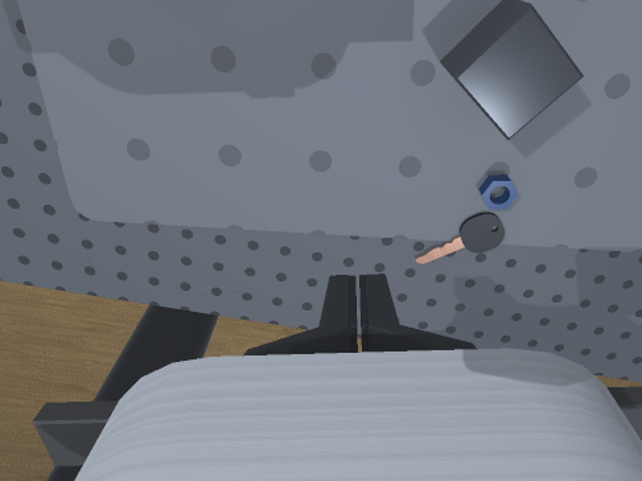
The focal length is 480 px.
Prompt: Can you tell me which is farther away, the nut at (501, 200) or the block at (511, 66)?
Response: That would be the nut.

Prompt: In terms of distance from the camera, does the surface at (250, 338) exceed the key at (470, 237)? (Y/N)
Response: Y

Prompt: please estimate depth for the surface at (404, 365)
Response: The camera is 7.9 centimetres from the surface at (404, 365).

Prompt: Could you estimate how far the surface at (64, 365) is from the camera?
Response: The depth is 148.6 centimetres.

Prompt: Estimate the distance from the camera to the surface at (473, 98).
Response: Depth: 19.2 centimetres.

